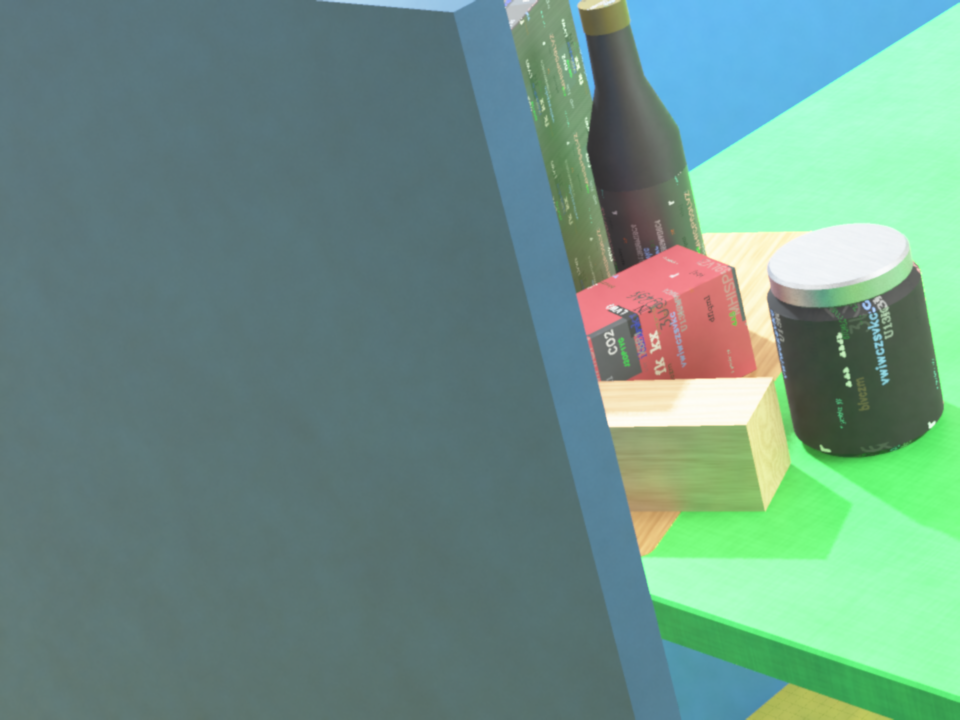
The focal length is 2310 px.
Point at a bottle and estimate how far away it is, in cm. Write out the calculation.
Location: (634, 147)
Edges: (587, 140), (674, 121)
Span in pixels = sqrt((674 - 587)**2 + (140 - 121)**2) = 89 px
Real span ~ 5.6 cm
Depth = focal length * real span / span in pixels = 2310 * 5.6 / 89 = 145.3 cm
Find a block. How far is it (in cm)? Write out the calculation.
Location: (697, 443)
Edges: (693, 379), (696, 510)
Span in pixels = sqrt((696 - 693)**2 + (510 - 379)**2) = 131 px
Real span ~ 7.6 cm
Depth = focal length * real span / span in pixels = 2310 * 7.6 / 131 = 134.0 cm
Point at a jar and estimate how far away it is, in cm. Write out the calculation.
Location: (854, 340)
Edges: (832, 226), (877, 454)
Span in pixels = sqrt((877 - 832)**2 + (454 - 226)**2) = 232 px
Real span ~ 13.4 cm
Depth = focal length * real span / span in pixels = 2310 * 13.4 / 232 = 133.4 cm
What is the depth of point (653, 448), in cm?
129.7
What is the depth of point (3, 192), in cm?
95.3
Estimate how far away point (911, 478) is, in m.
1.283
